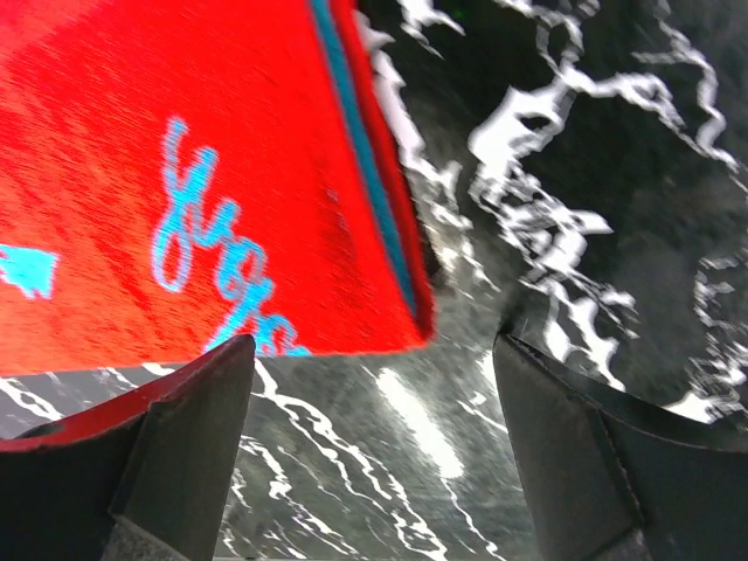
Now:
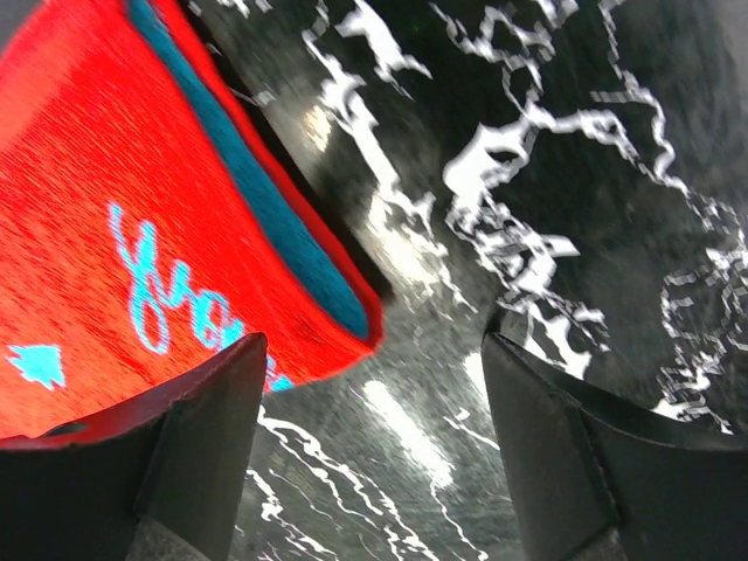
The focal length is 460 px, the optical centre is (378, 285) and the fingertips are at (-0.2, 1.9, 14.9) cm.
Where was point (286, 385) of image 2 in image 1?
[306, 354]
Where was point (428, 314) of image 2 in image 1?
[447, 292]
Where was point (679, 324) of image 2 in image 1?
[716, 312]
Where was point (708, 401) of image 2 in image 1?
[742, 397]
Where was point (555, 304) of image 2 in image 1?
[582, 285]
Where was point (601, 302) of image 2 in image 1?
[631, 284]
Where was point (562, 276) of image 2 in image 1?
[592, 255]
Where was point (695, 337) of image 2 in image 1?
[732, 326]
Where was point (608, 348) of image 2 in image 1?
[636, 335]
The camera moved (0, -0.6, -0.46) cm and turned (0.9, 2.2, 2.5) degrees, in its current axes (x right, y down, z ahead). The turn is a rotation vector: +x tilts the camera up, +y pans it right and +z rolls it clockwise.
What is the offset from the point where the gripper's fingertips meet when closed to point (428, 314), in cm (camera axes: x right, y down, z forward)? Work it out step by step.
In image 1: (447, 292)
Lens distortion: small
Without the rotation = (447, 292) rotated by (-0.9, -2.2, -2.5) degrees = (429, 297)
Parallax in y = 297 - 314 = -17 px
Pixels from centre = 297 - 285 = 12 px
Depth = (focal length * move down - pixels from centre * move ahead) / parallax = (460 * (-0.6) - 12 * (-0.46)) / (-17) = (-276 - (-5.52)) / (-17) = -270.48 / (-17) = 15.9 cm
Right of the camera = (x - centre x) * depth / focal length = (428 - 378) * 15.9 / 460 = 1.7 cm
Down from the camera = (y - centre y) * depth / focal length = (314 - 285) * 15.9 / 460 = 1.0 cm
From the fingertips = (right, down, depth) - fingertips = (1.7, 1.0, 15.9) - (-0.2, 1.9, 14.9) = (1.9, -0.9, 1.0) cm
Between the fingers? maybe
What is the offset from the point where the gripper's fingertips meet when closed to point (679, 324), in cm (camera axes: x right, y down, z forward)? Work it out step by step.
In image 1: (716, 312)
Lens distortion: small
Without the rotation = (716, 312) rotated by (-0.9, -2.2, -2.5) degrees = (691, 304)
Parallax in y = 304 - 324 = -20 px
Pixels from centre = 304 - 285 = 19 px
Depth = (focal length * move down - pixels from centre * move ahead) / parallax = (460 * (-0.6) - 19 * (-0.46)) / (-20) = (-276 - (-8.74)) / (-20) = -267.26 / (-20) = 13.4 cm
Right of the camera = (x - centre x) * depth / focal length = (679 - 378) * 13.4 / 460 = 8.8 cm
Down from the camera = (y - centre y) * depth / focal length = (324 - 285) * 13.4 / 460 = 1.1 cm
From the fingertips = (right, down, depth) - fingertips = (8.8, 1.1, 13.4) - (-0.2, 1.9, 14.9) = (9.0, -0.8, -1.5) cm
Between the fingers? no
